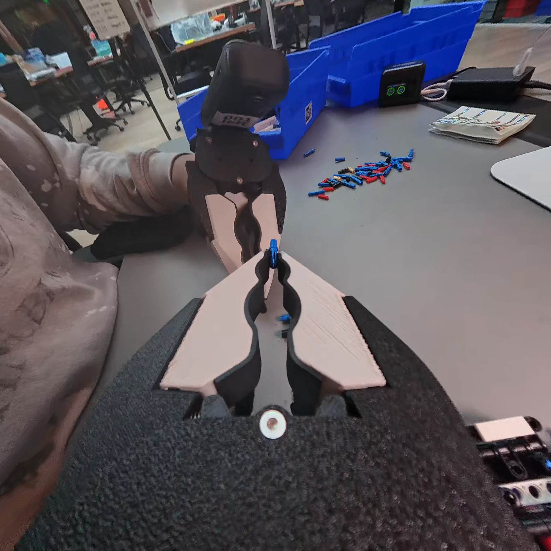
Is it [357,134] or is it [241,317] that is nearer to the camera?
[241,317]

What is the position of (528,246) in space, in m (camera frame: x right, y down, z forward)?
(0.232, -0.026, 0.212)

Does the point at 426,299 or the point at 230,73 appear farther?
the point at 426,299

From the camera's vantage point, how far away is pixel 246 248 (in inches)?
10.73

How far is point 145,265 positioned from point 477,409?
14.26 inches

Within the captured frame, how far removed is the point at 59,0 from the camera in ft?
13.085

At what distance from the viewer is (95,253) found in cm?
34.8

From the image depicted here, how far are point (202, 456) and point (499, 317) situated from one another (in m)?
0.230

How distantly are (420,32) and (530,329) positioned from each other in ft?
1.923

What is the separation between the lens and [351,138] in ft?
1.394

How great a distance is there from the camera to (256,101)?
16.2cm

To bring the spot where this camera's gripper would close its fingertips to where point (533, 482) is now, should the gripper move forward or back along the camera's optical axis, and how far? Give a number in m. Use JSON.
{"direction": "back", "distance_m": 0.042}

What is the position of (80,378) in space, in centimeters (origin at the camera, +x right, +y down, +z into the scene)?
(-17.0, 9.0, 20.1)

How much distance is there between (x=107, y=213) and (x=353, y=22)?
156.18 inches

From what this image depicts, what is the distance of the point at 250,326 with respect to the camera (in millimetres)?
82

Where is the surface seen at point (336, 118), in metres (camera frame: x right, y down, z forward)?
(0.131, -0.337, 0.498)

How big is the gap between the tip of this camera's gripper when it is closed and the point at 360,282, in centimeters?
11.3

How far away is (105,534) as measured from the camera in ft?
0.124

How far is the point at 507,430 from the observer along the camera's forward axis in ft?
0.391

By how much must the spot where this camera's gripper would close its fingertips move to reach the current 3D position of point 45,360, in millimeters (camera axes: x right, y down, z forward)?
(-192, 86, 41)

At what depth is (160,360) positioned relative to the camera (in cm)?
7.0

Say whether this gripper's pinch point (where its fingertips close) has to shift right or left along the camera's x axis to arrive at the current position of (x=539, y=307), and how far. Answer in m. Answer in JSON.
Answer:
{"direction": "right", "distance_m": 0.203}

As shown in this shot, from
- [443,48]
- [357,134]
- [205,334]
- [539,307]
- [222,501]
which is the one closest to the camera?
[222,501]

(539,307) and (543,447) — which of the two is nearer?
(543,447)

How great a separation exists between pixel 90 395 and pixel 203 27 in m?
3.156

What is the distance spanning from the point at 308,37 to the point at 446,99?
352.4 cm

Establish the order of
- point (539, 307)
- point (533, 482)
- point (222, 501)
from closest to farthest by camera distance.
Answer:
1. point (222, 501)
2. point (533, 482)
3. point (539, 307)
